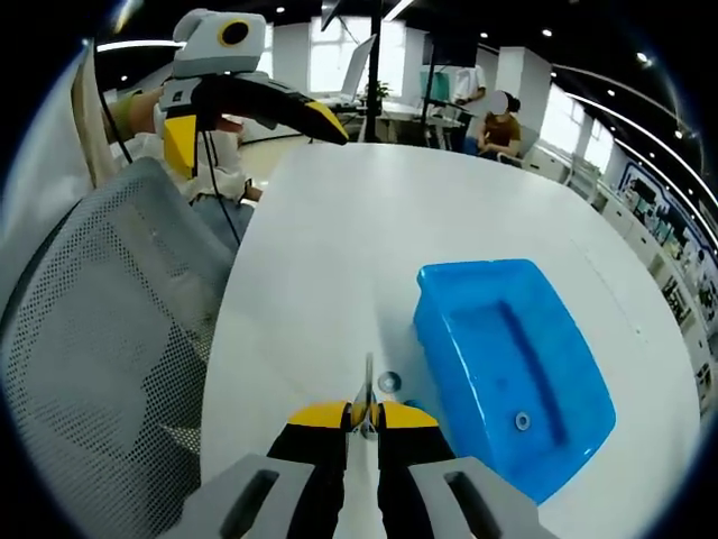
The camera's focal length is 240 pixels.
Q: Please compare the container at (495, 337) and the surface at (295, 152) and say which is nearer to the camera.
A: It looks like the container at (495, 337) is nearer.
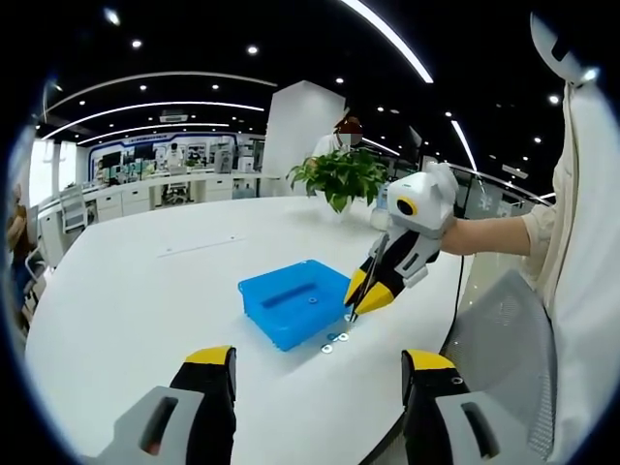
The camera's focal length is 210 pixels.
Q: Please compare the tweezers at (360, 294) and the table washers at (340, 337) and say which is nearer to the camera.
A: It looks like the tweezers is nearer.
